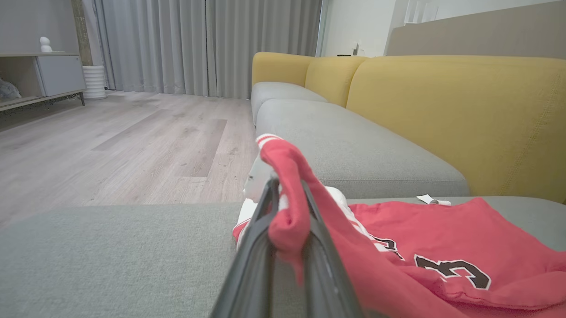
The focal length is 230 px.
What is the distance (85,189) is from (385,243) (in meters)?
1.204

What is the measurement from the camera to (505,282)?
8.22 inches

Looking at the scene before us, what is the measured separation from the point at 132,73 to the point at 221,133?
2.286 m

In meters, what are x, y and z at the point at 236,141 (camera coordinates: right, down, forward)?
(-0.345, -0.128, 1.685)

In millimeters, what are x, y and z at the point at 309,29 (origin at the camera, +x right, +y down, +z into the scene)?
(373, -1850, 3239)

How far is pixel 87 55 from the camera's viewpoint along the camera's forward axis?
241.3 centimetres

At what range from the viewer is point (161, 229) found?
27.3 cm

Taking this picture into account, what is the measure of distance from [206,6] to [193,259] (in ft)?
11.696

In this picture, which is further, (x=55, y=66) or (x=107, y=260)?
(x=55, y=66)

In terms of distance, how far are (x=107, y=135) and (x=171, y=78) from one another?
1.967 metres

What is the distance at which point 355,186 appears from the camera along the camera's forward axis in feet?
1.774

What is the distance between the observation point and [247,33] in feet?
10.327

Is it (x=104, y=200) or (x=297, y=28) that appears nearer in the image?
(x=104, y=200)

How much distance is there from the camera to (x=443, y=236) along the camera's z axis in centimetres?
28.0

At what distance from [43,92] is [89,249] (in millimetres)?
2396

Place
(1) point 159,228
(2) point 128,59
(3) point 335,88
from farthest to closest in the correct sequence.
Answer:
(2) point 128,59
(3) point 335,88
(1) point 159,228

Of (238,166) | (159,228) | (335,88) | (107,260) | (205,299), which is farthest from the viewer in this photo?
(335,88)

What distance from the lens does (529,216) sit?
1.211ft

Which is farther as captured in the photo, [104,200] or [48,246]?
[104,200]

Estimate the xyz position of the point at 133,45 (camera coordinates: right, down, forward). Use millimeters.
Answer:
(-1999, -1521, 2998)

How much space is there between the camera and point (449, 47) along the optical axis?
1128mm

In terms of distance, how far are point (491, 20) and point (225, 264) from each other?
4.477ft

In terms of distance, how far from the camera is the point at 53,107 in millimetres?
2071
